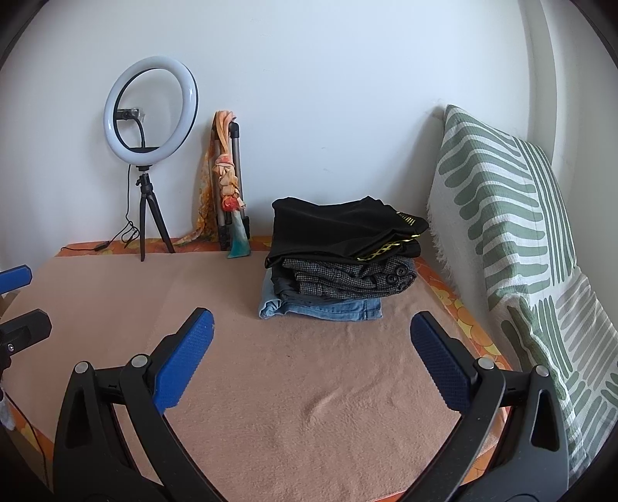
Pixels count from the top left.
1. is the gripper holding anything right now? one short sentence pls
No, the gripper is open and isn't holding anything.
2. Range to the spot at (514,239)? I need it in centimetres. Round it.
38 cm
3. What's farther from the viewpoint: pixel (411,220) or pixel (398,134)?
pixel (398,134)
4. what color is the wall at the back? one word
White
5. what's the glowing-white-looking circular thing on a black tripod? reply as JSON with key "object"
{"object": "ring light"}
